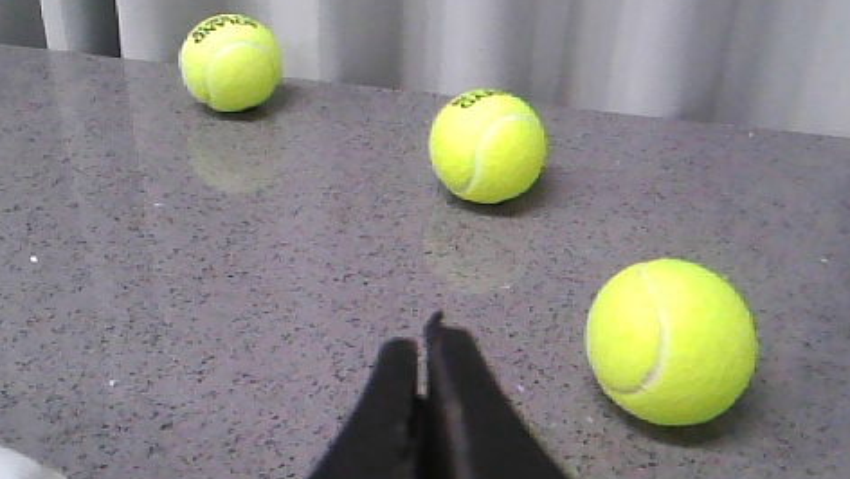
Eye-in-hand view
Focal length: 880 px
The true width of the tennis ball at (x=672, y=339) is 66 millimeters.
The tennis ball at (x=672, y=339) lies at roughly 344 millimeters from the camera.
